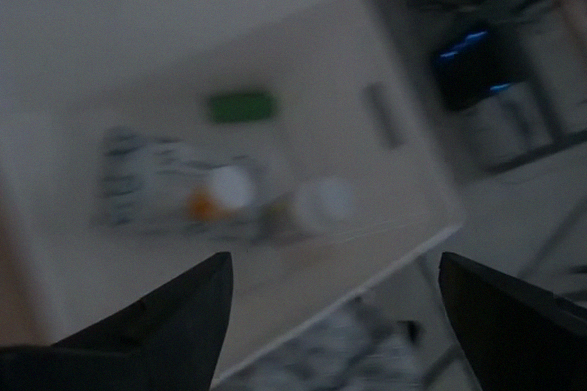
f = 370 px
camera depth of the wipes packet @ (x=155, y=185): 38.2 centimetres
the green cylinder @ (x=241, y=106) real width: 4.5 centimetres
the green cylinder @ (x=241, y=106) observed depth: 50.9 centimetres
